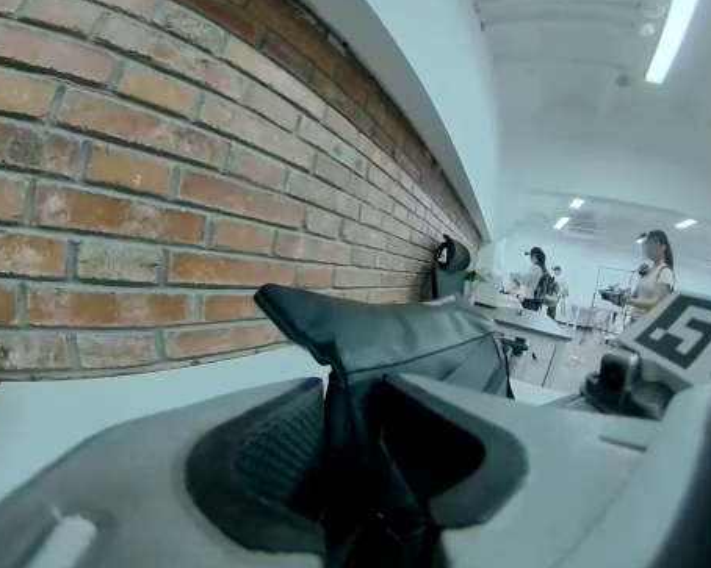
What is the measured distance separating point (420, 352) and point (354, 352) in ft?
0.155

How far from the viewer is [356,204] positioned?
576mm

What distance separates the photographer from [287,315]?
0.109 m

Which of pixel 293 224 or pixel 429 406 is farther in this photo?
pixel 293 224

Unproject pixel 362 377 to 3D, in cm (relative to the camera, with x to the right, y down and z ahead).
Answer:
(0.3, 4.2, 10.3)

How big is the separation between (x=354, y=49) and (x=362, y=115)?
0.161m

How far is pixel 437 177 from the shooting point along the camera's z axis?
1.017 meters

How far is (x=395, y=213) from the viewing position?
0.752 metres

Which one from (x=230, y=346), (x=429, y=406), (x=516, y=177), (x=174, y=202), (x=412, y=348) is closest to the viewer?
(x=429, y=406)

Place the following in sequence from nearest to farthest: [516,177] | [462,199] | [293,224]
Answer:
[293,224] → [462,199] → [516,177]

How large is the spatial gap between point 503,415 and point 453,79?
0.972 meters

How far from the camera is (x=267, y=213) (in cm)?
38.3

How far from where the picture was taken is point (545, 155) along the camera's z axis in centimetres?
196.6

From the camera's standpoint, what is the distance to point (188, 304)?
30.9cm

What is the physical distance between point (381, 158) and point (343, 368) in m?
0.660

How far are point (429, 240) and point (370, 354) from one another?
3.469 ft

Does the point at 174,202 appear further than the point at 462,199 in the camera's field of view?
No

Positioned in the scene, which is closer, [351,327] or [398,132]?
[351,327]

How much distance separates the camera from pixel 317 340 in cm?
10.4

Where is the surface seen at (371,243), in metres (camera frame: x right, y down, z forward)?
(0.048, -0.118, 0.675)

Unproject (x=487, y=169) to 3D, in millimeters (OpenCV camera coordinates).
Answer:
(921, -780, 1400)

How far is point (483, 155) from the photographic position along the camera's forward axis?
3.932 feet

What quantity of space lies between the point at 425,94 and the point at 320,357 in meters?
0.677
